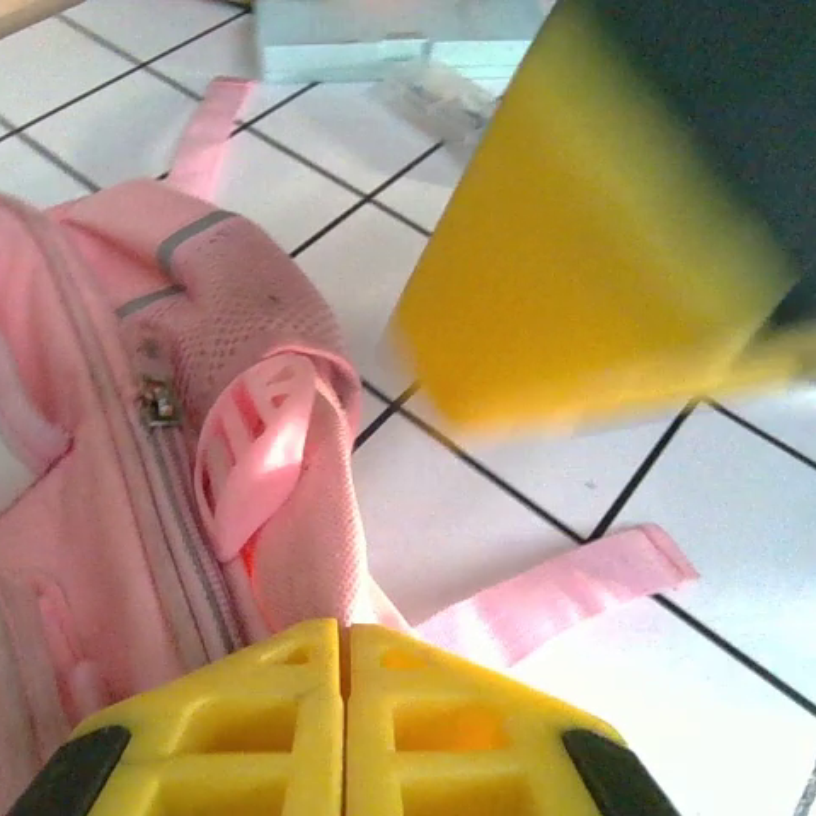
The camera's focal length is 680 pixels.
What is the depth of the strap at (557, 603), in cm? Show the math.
Real size ≈ 2.4 cm
Edge pixels: (540, 566), (568, 626)
Size in the image = √((568 − 540)² + (626 − 566)²) = 66 px
Distance = focal length × real size / size in the image = 680 × 2.4 / 66 = 24.7 cm
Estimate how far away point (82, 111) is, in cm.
42.5
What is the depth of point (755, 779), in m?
0.225
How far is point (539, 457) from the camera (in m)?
0.293
